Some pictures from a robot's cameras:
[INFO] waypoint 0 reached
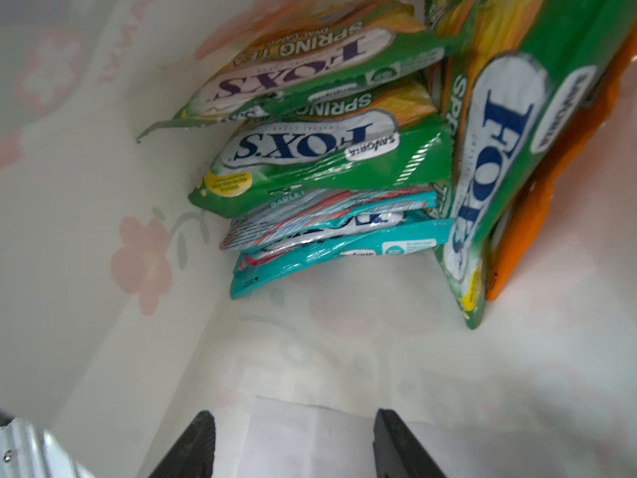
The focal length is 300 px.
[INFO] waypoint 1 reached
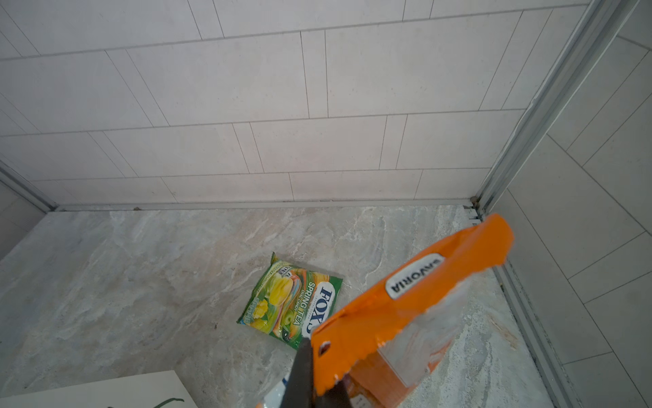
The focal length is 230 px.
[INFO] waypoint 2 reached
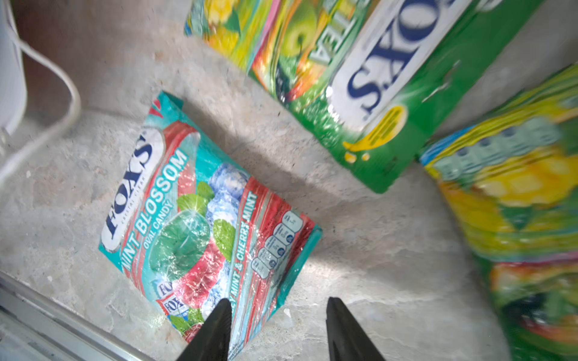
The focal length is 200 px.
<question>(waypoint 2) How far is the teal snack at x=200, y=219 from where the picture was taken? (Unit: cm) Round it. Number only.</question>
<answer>13</answer>
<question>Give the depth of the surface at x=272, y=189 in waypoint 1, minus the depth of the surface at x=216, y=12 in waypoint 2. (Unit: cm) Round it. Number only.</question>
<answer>48</answer>
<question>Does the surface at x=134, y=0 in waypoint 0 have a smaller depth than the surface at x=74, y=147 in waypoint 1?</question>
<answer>Yes</answer>
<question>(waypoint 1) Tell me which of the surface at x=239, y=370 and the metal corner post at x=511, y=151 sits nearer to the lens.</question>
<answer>surface at x=239, y=370</answer>
